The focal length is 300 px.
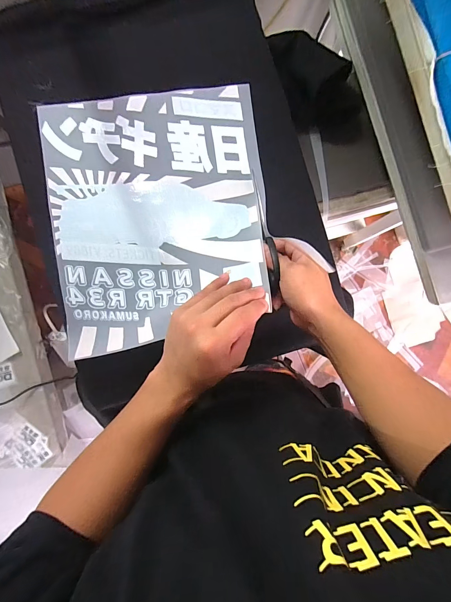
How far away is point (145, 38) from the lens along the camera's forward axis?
458mm

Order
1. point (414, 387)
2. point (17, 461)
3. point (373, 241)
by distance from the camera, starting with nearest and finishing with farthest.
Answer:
point (414, 387) < point (17, 461) < point (373, 241)

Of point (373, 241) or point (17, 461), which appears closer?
point (17, 461)

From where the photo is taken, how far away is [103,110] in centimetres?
44.5

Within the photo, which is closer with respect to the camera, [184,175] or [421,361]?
[184,175]

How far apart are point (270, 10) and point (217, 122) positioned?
0.695m

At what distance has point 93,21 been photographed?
0.438 metres

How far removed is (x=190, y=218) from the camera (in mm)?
441

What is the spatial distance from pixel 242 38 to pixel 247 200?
0.252m

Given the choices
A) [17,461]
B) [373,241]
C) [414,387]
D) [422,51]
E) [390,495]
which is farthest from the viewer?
[373,241]

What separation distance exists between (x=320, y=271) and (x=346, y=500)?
22.6 cm

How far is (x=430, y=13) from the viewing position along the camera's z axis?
1.145 feet

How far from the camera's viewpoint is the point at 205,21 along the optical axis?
455 mm

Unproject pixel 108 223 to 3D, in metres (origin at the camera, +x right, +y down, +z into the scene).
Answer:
(-0.170, -0.112, 0.441)

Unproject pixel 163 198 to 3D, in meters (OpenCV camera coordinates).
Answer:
(-0.091, -0.150, 0.445)

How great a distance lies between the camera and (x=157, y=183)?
0.443 metres

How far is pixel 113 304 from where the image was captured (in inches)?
16.94

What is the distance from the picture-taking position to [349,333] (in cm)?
33.6

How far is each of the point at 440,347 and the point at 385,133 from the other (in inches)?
46.89

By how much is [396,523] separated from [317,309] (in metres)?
0.198

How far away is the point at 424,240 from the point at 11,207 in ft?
2.446

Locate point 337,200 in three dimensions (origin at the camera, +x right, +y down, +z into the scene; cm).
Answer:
(20.4, -18.3, 55.3)

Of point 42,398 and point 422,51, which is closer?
point 422,51
